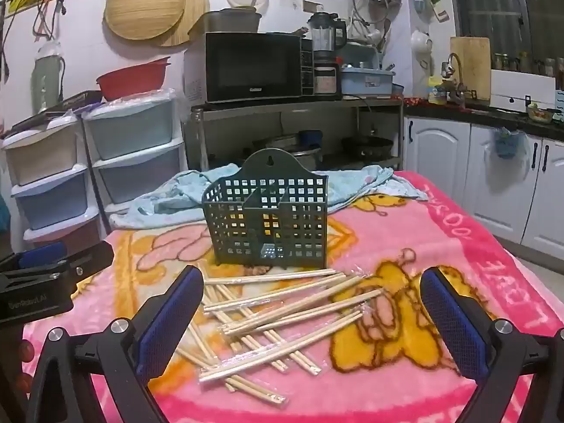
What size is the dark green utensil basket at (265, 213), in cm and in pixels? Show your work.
Real size ≈ 17.5 cm
Edges: (264, 264), (265, 149)
Apparent size = √((265 − 264)² + (264 − 149)²) = 115 px
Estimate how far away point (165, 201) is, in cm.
55.0
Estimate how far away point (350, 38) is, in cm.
134.5
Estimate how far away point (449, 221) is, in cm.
48.5
